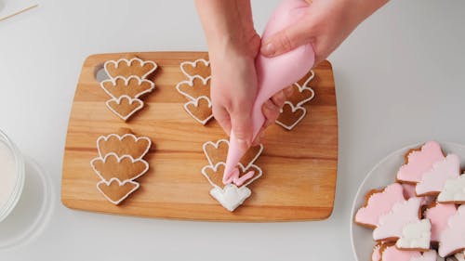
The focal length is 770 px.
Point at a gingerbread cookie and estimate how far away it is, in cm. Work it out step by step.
Pixel: (120, 163)
Edges: (111, 202), (128, 129)
Size in the image = √((128 − 111)² + (202 − 129)²) = 75 px
True size ≈ 10.1 cm
Depth = focal length × true size / size in the image = 770 × 10.1 / 75 = 103.7 cm
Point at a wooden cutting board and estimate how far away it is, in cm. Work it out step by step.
Pixel: (184, 154)
Edges: (67, 137), (337, 167)
Size in the image = √((337 − 67)² + (167 − 137)²) = 272 px
True size ≈ 36.7 cm
Depth = focal length × true size / size in the image = 770 × 36.7 / 272 = 103.9 cm
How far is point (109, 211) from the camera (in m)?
1.037
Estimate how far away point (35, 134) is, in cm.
111.9
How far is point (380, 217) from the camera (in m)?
0.990
